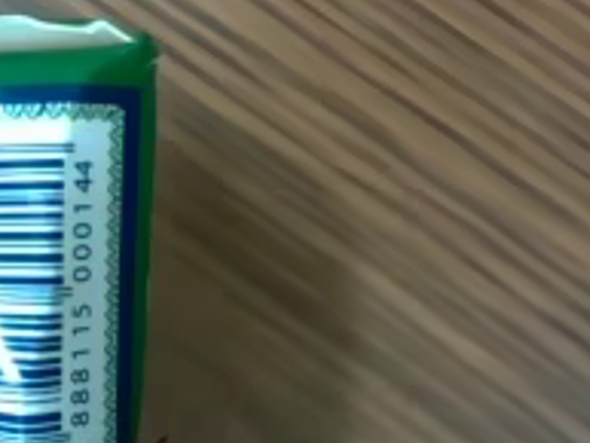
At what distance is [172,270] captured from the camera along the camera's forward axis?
13.7cm

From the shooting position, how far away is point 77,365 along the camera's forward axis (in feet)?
0.239

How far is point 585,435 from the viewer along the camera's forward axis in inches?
5.59

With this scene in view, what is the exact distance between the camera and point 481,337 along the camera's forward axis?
140 mm

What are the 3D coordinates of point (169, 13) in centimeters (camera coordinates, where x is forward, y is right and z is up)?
(13.3, -1.7, 2.8)

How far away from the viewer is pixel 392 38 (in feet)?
0.442

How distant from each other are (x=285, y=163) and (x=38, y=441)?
6.9 centimetres

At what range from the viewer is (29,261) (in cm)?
6.9

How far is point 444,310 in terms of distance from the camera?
0.139m

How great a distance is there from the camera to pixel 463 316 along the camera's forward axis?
0.458 feet

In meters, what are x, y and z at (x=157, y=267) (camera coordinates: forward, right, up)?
(0.137, -0.019, -0.006)

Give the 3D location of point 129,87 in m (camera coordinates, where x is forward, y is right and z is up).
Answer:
(0.069, -0.011, 0.009)

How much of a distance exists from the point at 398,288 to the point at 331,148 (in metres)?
0.020

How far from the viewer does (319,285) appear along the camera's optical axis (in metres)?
0.138
